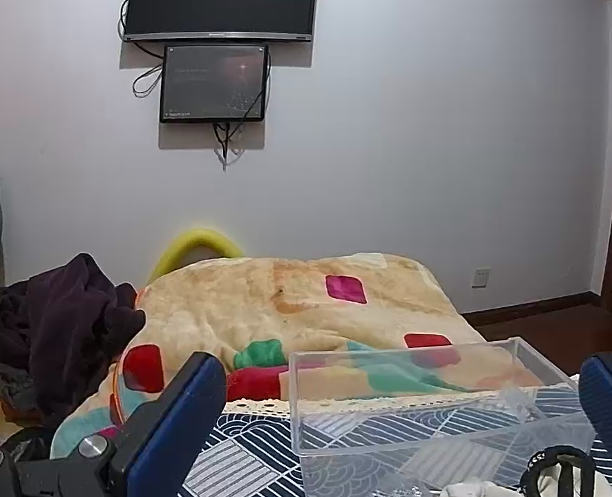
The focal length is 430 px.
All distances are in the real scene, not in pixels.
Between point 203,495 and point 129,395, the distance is 16 in.
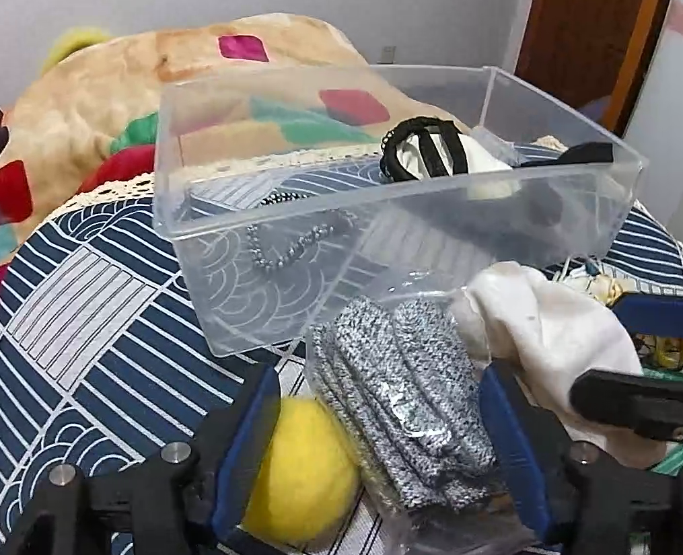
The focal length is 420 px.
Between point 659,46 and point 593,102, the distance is 26 in.
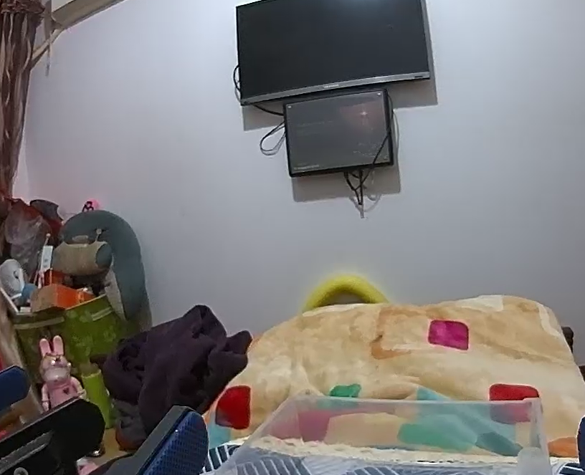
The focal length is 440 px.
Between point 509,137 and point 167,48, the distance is 59 in.
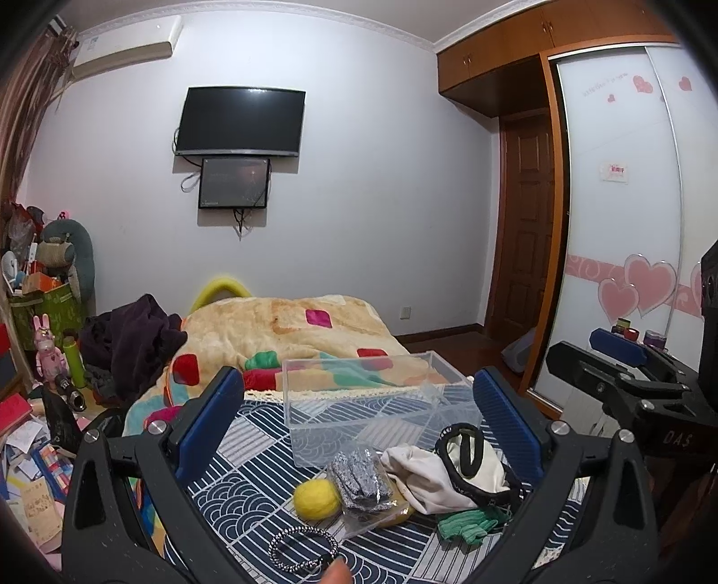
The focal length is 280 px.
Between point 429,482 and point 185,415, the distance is 9 in.
